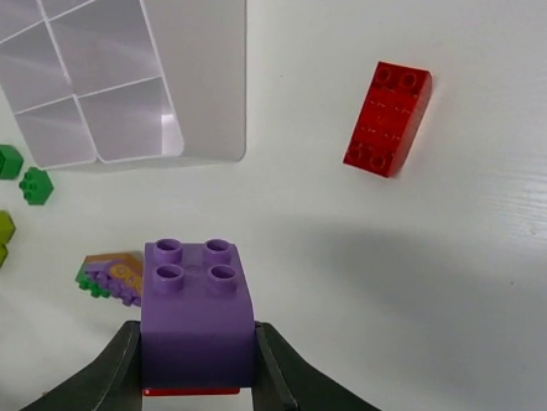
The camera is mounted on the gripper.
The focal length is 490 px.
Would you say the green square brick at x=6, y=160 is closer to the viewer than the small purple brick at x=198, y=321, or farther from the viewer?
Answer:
farther
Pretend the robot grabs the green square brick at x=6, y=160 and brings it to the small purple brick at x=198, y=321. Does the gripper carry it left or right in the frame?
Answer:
right
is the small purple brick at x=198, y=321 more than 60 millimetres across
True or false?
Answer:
false
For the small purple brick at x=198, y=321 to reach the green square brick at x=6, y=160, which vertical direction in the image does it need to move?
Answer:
up
